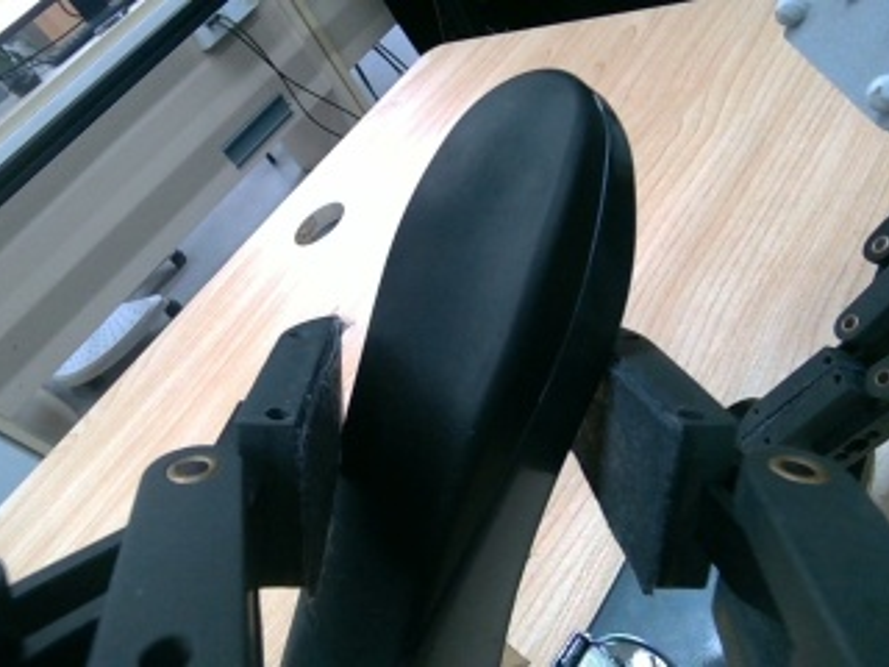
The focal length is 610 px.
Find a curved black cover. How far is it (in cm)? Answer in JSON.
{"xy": [507, 282], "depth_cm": 8.0}
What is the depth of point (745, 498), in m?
0.066
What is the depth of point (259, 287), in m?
0.481
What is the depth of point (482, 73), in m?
0.517
